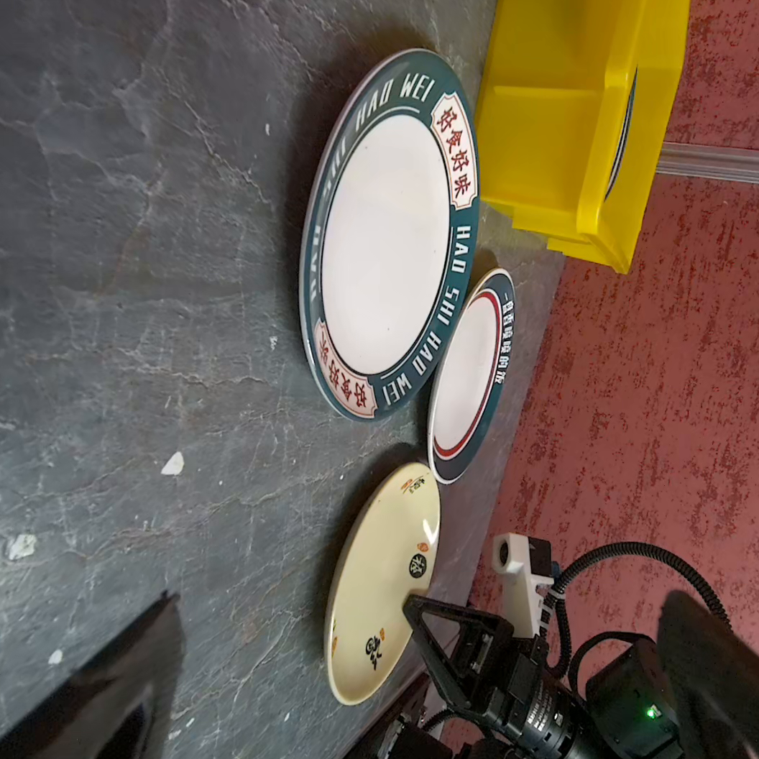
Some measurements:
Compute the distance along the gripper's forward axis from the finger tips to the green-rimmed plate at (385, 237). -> 19.9 cm.
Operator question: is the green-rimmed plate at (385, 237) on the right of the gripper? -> No.
